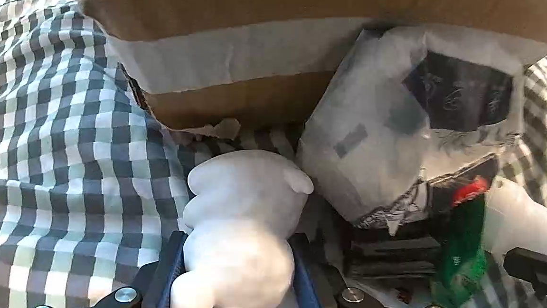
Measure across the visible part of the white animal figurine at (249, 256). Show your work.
Real size ≈ 3.6 cm
Edge pixels: (184, 251), (293, 261)
Apparent size = √((293 - 184)² + (261 - 251)²) = 109 px
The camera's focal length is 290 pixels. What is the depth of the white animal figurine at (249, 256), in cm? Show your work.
Depth = focal length × real size / apparent size = 290 × 3.6 / 109 = 9.6 cm
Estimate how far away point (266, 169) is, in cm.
9.8
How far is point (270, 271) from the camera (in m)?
0.087
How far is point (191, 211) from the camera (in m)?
0.103
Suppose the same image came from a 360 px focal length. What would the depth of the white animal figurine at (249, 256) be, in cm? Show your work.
Depth = focal length × real size / apparent size = 360 × 3.6 / 109 = 11.9 cm
